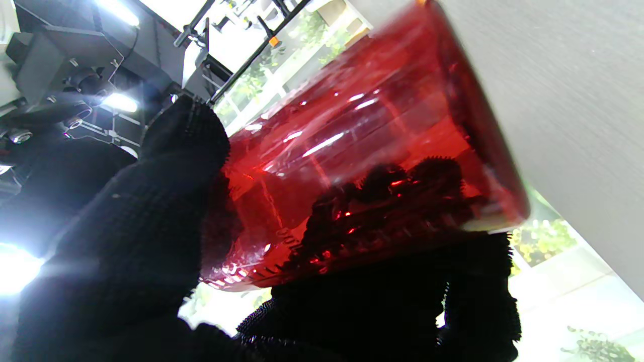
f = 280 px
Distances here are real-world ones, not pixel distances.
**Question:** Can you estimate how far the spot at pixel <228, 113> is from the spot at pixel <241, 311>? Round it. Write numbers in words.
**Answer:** sixty-eight centimetres

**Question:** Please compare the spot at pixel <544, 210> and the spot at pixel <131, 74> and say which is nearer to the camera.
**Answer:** the spot at pixel <544, 210>

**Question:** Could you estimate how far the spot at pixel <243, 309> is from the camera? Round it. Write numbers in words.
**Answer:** seventy-four centimetres

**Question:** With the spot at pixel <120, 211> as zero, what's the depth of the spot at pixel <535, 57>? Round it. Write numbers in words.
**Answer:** sixteen centimetres

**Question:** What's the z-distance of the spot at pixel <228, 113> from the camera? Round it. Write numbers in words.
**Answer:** one hundred two centimetres

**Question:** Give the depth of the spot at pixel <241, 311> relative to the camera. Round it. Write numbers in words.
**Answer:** seventy-five centimetres

